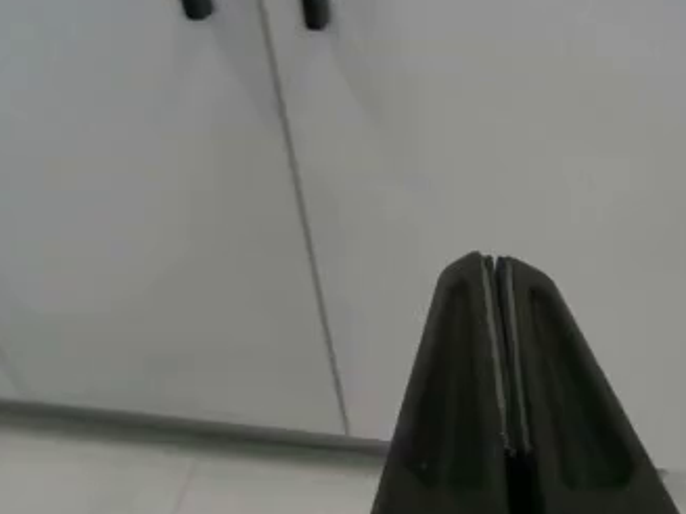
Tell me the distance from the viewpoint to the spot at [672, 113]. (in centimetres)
Looks like 43.7 centimetres.
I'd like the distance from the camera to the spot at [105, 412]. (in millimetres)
927 millimetres.
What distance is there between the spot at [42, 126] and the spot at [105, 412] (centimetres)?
They're about 47.6 centimetres apart.
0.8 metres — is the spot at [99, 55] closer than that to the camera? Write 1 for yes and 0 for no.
1
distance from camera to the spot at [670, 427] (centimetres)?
I'd estimate 64.2 centimetres.
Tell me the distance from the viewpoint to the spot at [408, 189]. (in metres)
0.529 metres.
